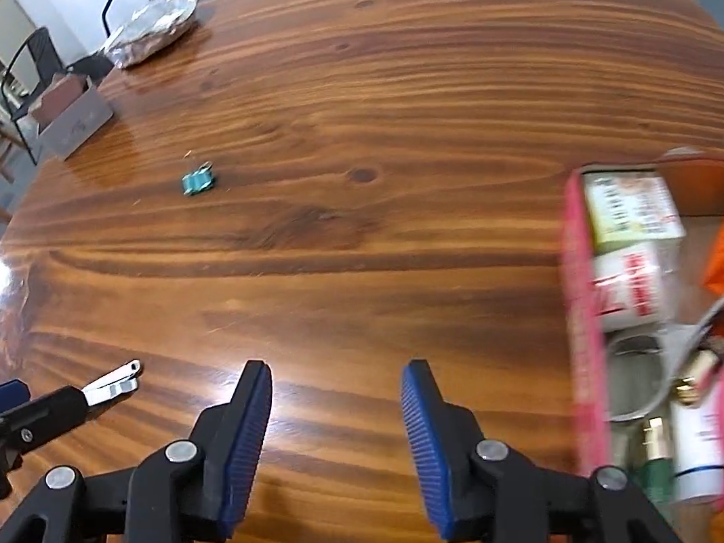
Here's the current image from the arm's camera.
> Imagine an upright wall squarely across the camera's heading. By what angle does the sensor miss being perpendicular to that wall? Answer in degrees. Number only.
33
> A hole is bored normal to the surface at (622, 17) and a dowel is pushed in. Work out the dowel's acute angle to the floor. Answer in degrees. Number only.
90
